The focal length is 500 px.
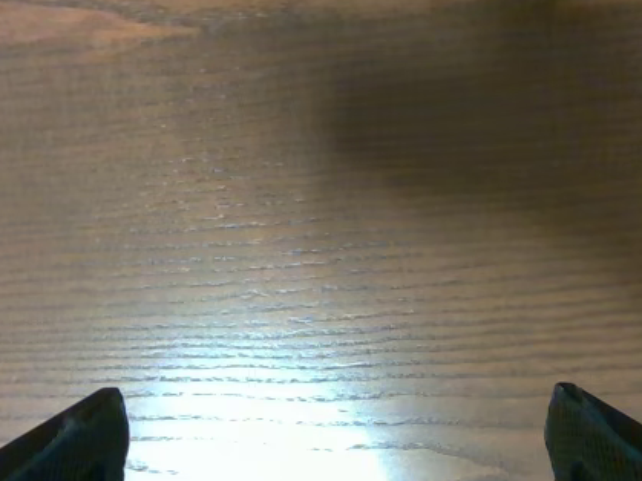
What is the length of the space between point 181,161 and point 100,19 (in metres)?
0.063

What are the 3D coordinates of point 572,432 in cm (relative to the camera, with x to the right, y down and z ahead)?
(4.4, 3.3, 8.4)

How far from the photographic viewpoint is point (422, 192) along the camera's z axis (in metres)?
0.189

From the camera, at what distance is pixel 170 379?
0.196m

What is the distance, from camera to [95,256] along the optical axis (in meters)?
0.197

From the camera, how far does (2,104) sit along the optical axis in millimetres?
196

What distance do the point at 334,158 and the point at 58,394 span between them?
0.144 m

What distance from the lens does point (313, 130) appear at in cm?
19.1

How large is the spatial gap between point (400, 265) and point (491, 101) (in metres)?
0.071

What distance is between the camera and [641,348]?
0.187m

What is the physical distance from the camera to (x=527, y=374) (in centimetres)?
18.9

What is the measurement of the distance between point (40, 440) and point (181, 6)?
0.169m

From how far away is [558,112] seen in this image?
0.610 ft

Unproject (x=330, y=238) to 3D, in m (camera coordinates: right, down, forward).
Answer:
(0.004, -0.001, 0.192)

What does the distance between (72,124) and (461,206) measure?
0.154 m

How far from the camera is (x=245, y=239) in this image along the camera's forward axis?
193 mm

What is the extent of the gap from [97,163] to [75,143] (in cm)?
1.1

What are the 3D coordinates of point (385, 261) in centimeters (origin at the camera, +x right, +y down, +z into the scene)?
(2.5, 0.8, 19.1)
